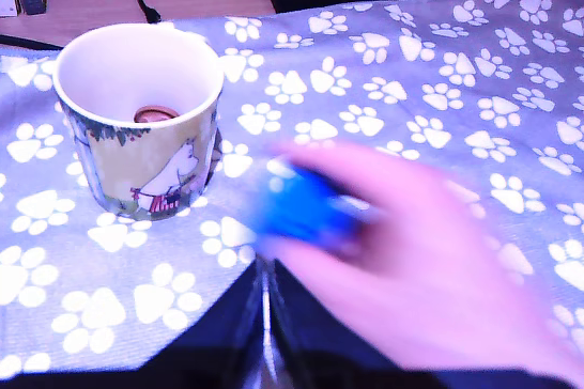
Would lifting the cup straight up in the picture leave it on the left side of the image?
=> Yes
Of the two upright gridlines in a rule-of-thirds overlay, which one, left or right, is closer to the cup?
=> Left
